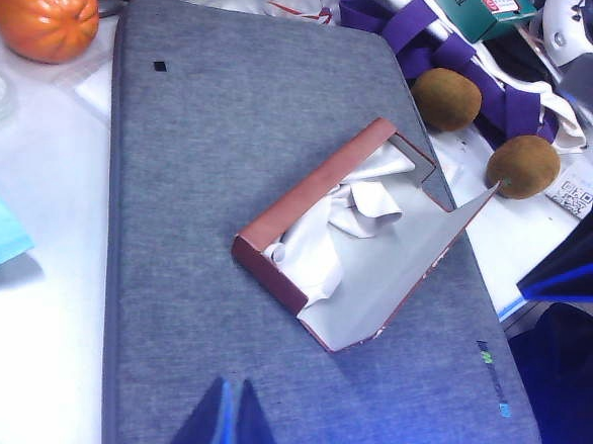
To center the gripper on the case located at [350, 237], go left or right?
right
How deep is the case located at [350, 237] relative to the fingertips, in the gripper's pointing direction? (Unit: cm) A rough figure will do.
22
